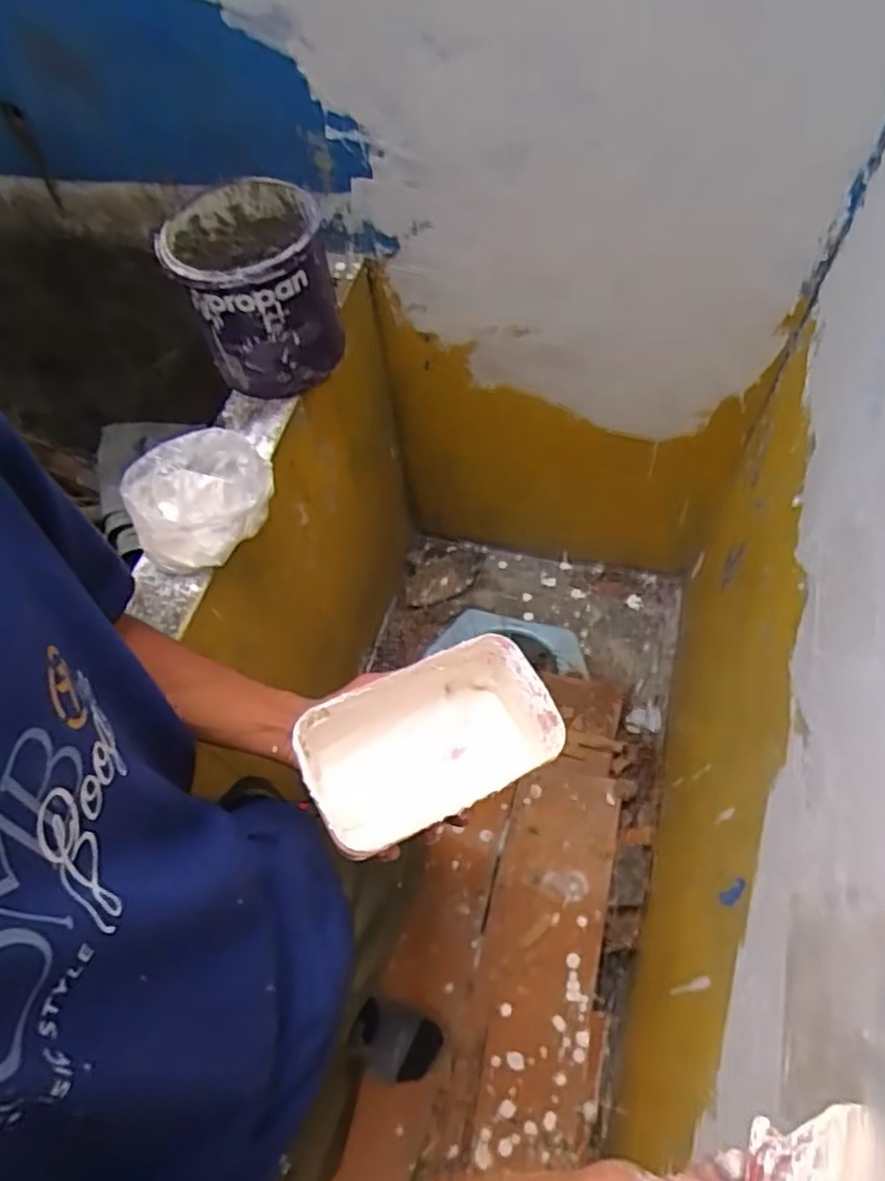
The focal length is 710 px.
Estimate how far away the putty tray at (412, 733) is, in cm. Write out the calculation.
Edge pixels: (310, 798), (542, 681)
Actual span: about 20.0 cm
Span in the image = sqrt((542 - 310)^2 + (798 - 681)^2) = 260 px
Depth = focal length * actual span / span in the image = 710 * 20.0 / 260 = 54.6 cm
